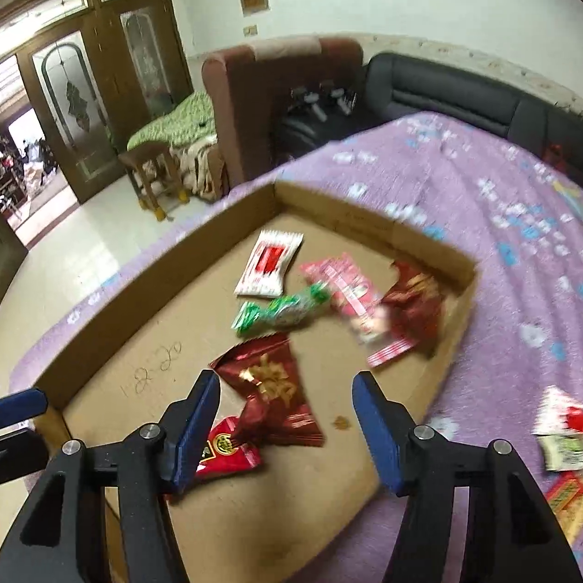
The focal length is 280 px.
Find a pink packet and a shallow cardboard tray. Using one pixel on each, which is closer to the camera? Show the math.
Pink packet: pixel (357, 299), depth ≈ 18.4 cm
Shallow cardboard tray: pixel (259, 525), depth ≈ 12.2 cm
Compare the depths: 12.2 < 18.4
Closer: shallow cardboard tray
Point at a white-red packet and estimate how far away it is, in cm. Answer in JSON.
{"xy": [262, 278], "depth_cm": 21.2}
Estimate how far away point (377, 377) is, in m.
0.170
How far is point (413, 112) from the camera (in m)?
1.049
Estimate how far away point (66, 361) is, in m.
0.170
